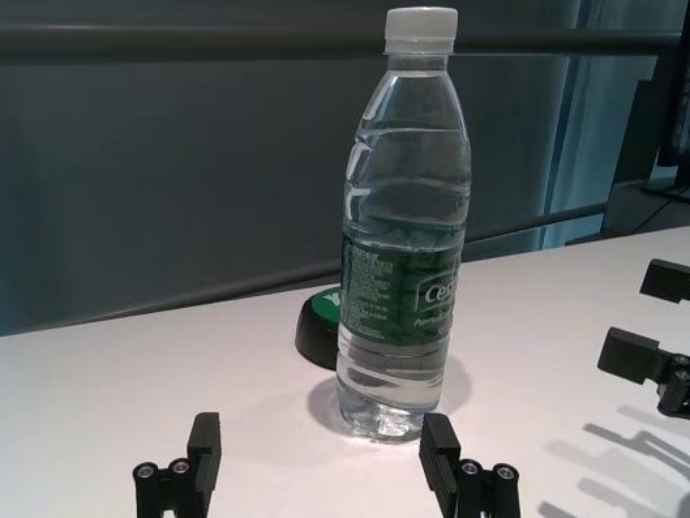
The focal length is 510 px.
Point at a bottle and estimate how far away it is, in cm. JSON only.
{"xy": [407, 175], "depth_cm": 22.3}
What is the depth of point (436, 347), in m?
0.262
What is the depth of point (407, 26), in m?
0.207
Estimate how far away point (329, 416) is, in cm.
30.8
